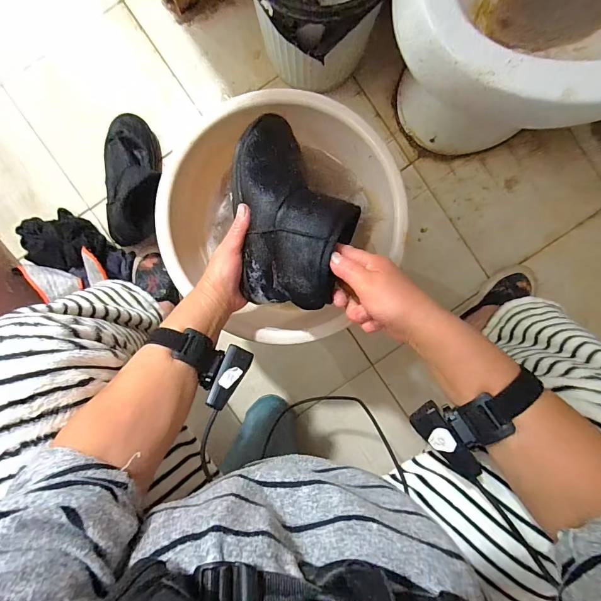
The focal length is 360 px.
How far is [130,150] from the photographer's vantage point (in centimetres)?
68.9

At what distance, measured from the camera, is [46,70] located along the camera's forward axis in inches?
28.96

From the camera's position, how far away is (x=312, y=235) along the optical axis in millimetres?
381

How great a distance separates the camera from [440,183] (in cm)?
74.8

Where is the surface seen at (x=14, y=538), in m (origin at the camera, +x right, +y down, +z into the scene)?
(-0.154, 0.128, 0.195)

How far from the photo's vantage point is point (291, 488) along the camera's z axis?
31.4 cm

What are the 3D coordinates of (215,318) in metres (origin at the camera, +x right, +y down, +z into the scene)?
(-0.096, 0.020, 0.408)

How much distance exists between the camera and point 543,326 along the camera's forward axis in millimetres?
478

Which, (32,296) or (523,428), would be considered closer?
(523,428)

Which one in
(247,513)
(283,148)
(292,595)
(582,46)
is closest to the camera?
(292,595)

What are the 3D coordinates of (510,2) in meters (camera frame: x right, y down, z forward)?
(0.303, -0.430, 0.523)

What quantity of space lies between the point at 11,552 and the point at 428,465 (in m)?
0.387

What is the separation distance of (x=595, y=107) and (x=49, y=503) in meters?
0.579

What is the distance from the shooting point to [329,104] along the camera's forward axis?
0.488 m

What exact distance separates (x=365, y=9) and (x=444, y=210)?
0.398 meters

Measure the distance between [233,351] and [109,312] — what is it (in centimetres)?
18.3

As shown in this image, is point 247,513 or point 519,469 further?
point 519,469

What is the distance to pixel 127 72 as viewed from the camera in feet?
2.436

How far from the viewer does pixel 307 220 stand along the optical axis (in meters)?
0.387

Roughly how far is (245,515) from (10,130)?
876 mm

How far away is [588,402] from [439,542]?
0.627 ft

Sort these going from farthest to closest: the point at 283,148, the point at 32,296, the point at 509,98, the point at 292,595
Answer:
1. the point at 32,296
2. the point at 283,148
3. the point at 509,98
4. the point at 292,595

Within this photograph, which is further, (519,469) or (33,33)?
(33,33)
